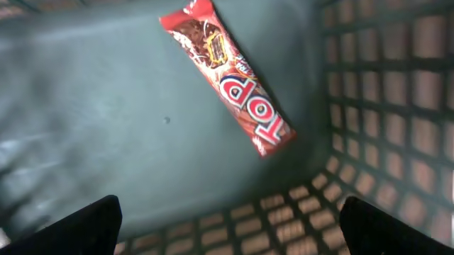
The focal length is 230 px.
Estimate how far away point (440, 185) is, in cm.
16.8
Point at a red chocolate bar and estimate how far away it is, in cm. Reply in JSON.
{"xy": [230, 74], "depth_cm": 23.1}
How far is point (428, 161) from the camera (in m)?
0.177
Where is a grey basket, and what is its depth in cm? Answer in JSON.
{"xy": [397, 106], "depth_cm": 19.9}
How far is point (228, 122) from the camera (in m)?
0.259
